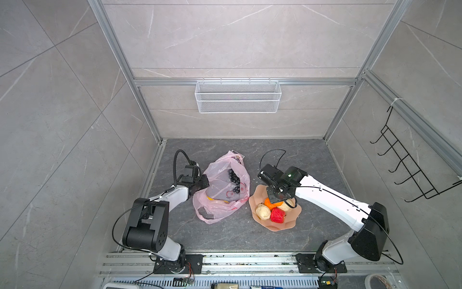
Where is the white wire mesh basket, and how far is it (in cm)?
(208, 100), 95.5 cm
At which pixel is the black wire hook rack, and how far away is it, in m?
(428, 190), 0.594 m
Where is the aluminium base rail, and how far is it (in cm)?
(375, 270), 74.6 cm
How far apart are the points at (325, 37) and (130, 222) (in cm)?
103.9
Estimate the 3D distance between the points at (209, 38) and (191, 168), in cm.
58.7
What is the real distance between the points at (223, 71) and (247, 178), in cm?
56.4
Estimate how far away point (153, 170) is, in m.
1.09
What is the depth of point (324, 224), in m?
0.87
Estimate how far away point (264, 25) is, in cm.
75.2
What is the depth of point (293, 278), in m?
0.72
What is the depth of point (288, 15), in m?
0.73
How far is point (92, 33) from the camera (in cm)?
69.8
